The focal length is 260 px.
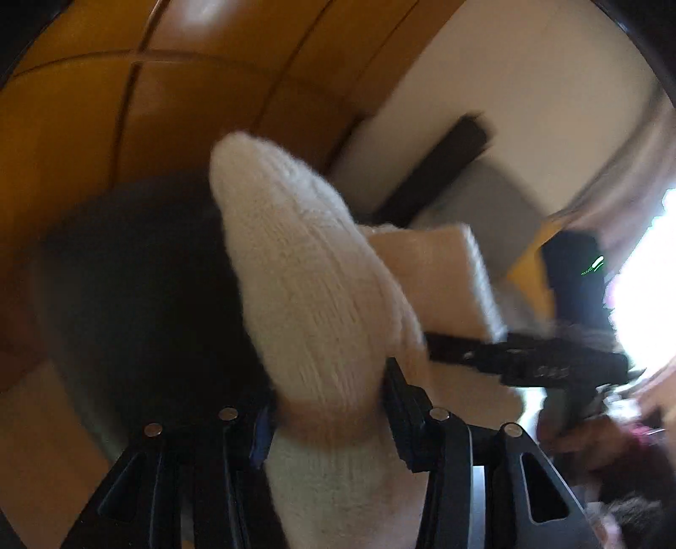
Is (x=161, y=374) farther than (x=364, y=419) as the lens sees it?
Yes

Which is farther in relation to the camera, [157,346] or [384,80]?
[384,80]

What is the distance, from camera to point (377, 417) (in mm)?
99

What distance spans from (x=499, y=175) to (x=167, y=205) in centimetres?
108.7

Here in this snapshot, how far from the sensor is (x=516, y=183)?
31.17 inches

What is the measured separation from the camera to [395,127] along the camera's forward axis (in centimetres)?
101.7

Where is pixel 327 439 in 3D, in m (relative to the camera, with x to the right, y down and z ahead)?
(-0.002, 0.056, 0.090)

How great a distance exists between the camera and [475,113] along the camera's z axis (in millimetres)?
807

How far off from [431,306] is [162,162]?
0.590m

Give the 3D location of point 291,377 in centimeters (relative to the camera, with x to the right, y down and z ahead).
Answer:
(-1.5, 3.1, 9.2)

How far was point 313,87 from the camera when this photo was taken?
0.592 metres

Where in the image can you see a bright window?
(647,296)

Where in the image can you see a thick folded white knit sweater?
(312,304)

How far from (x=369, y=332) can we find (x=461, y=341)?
0.089m

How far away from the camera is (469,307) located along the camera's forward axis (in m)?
0.165

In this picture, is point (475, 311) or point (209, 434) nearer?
point (209, 434)

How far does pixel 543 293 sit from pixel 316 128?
1.087 metres

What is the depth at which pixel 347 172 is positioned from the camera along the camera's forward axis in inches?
49.04

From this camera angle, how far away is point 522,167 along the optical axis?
2.713ft
